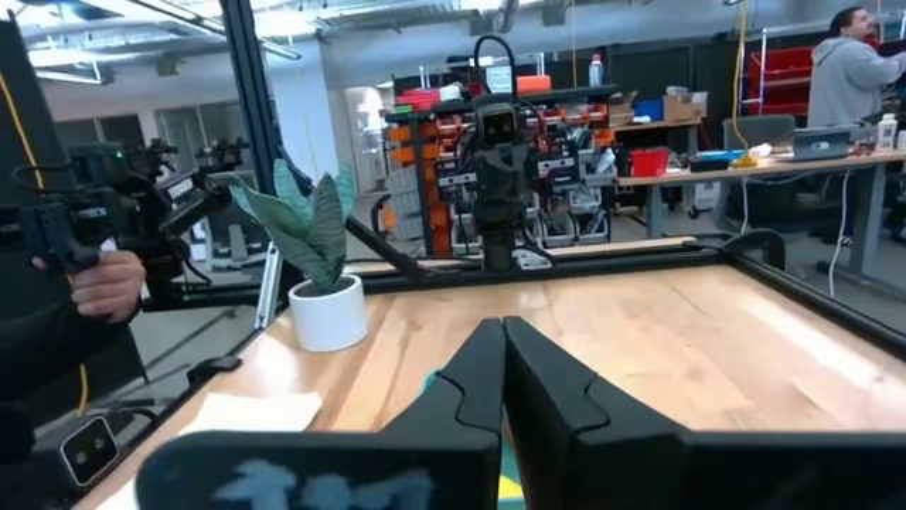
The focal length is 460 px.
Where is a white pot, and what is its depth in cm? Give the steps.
Pixel: (329, 316)
Edge pixels: (294, 320), (365, 309)
Size in the image = √((365 - 294)² + (320 - 309)²) = 72 px
Physical size ≈ 8.9 cm
Depth = focal length × physical size / size in the image = 460 × 8.9 / 72 = 56.9 cm
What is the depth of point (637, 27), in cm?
446.5
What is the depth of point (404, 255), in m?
0.768
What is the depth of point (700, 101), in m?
3.634
